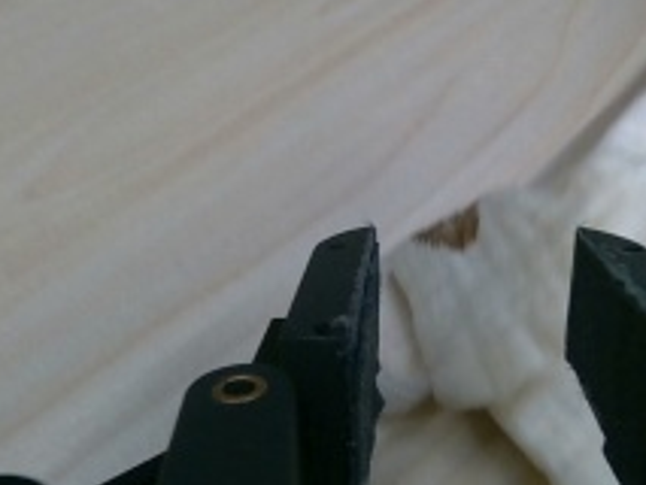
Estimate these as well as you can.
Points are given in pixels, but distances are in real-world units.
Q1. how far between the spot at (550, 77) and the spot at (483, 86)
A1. 0.021 m

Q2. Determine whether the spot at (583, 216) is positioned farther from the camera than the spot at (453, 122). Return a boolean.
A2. false

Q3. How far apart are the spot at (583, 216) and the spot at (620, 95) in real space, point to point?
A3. 0.056 m

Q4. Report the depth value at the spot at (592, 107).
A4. 0.186 m

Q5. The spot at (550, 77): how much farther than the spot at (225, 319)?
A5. 0.035 m

